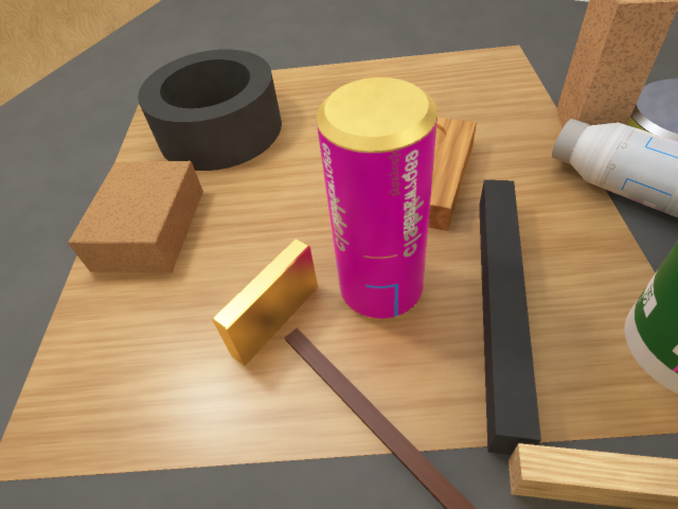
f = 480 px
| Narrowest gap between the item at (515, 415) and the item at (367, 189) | 4 centimetres |
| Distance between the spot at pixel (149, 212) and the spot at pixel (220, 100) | 18 centimetres |
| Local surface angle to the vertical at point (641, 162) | 42 deg |
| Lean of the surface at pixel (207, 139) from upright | 0 deg |
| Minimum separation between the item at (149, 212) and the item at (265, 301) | 8 centimetres |
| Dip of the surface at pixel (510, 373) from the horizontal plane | 0 deg |
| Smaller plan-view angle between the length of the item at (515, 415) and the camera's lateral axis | 81 deg |
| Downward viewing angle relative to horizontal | 50 deg |
